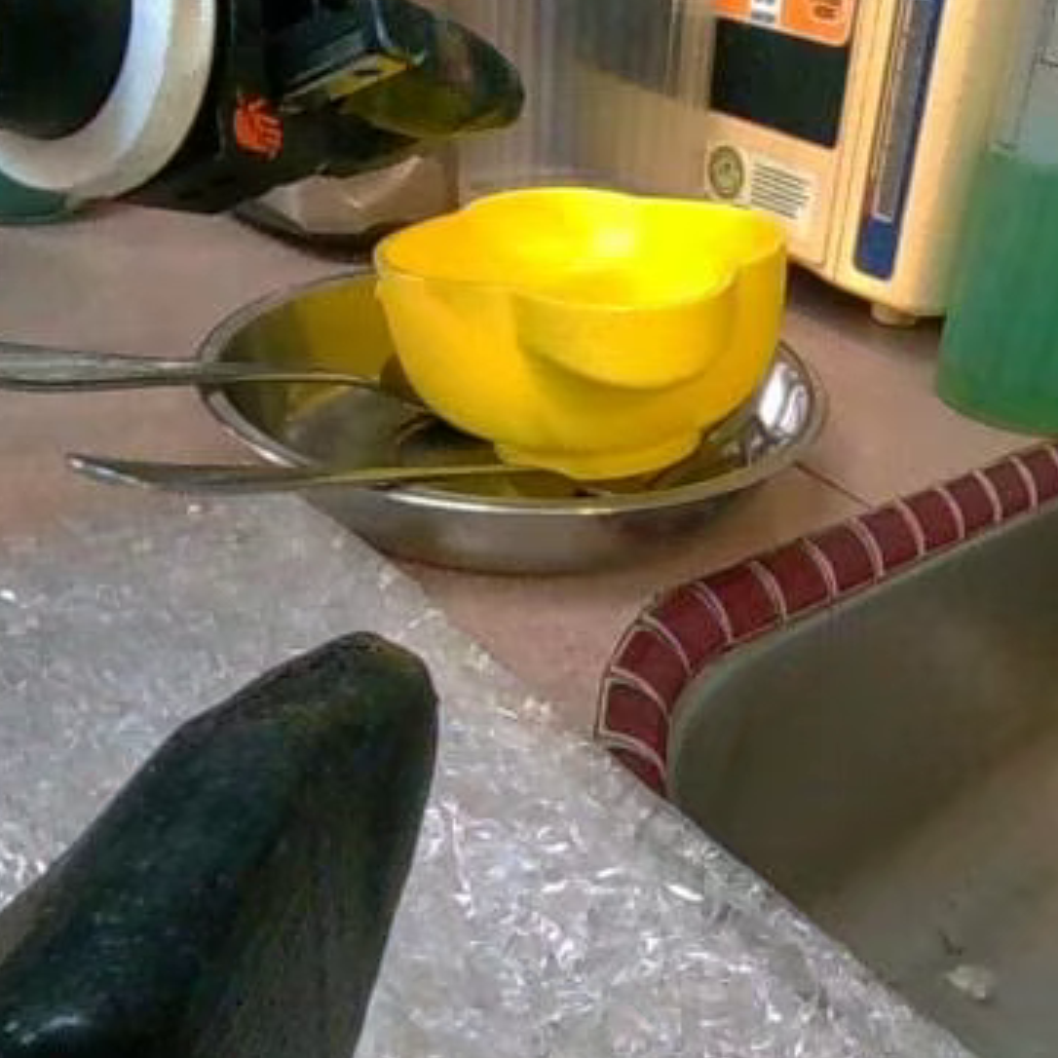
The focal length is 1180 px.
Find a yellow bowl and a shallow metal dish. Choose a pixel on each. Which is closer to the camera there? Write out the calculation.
Yellow bowl: pixel (580, 314), depth ≈ 24.8 cm
Shallow metal dish: pixel (735, 439), depth ≈ 32.6 cm
Depths: 24.8 < 32.6
Closer: yellow bowl
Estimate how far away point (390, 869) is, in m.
0.091
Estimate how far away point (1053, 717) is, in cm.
43.7
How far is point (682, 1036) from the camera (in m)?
0.157
